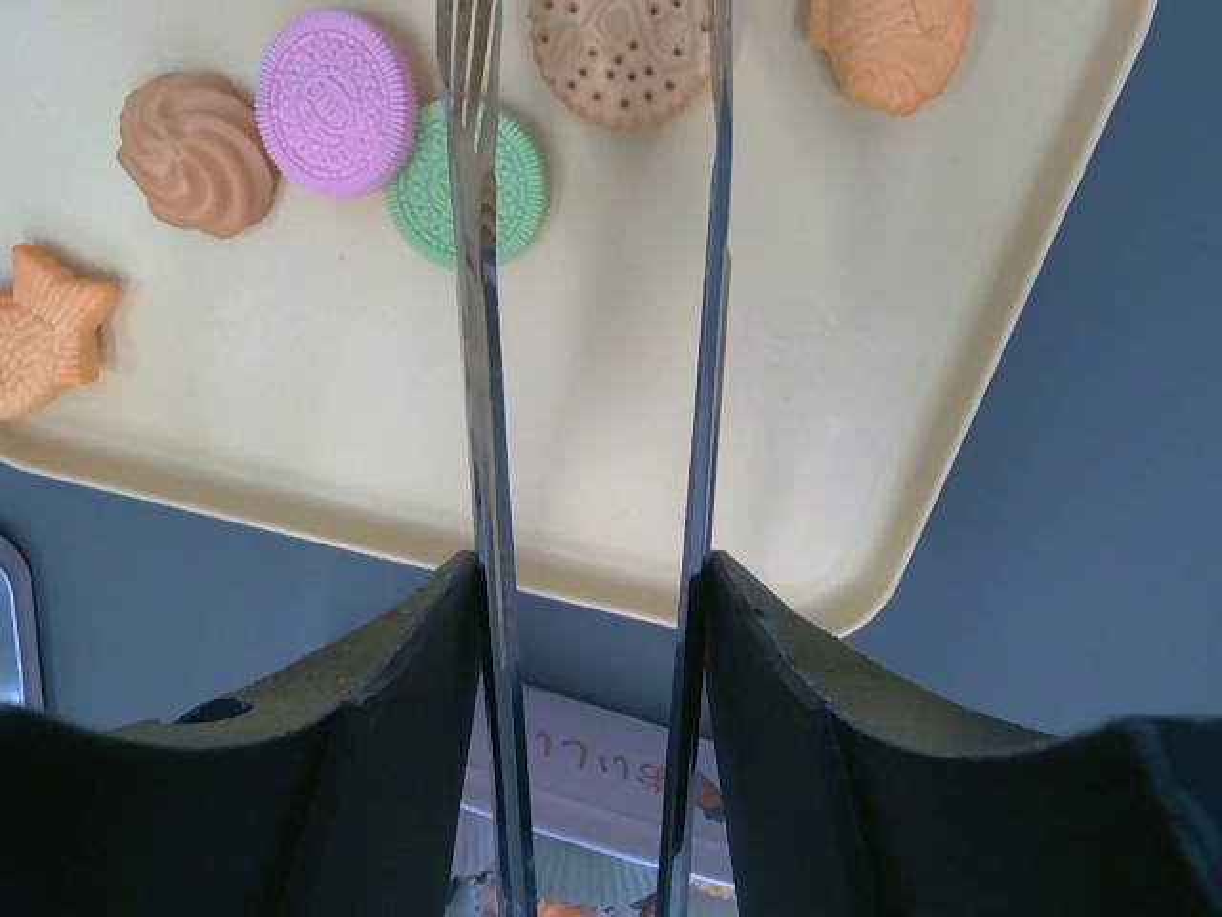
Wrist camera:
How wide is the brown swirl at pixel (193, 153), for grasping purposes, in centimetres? Approximately 3.7 cm
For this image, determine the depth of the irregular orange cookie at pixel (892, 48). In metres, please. Approximately 0.175 m
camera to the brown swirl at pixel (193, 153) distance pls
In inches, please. Approximately 7.6 in
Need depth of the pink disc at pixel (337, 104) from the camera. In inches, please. Approximately 7.4 in
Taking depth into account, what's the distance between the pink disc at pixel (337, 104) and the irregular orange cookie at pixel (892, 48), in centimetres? Approximately 13.7 cm
